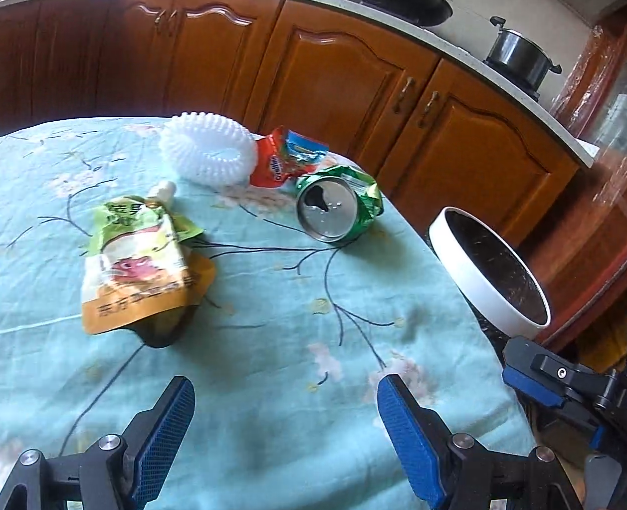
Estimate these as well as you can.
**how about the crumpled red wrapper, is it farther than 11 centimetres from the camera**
Yes.

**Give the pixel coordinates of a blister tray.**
No blister tray in this image.

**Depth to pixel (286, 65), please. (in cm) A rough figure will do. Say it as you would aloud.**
Seventy-seven centimetres.

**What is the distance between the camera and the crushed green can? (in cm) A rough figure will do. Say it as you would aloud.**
Twenty-four centimetres.

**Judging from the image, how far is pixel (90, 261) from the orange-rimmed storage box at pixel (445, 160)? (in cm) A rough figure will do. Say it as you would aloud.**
Can't see any orange-rimmed storage box.

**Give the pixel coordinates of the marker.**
Not in view.

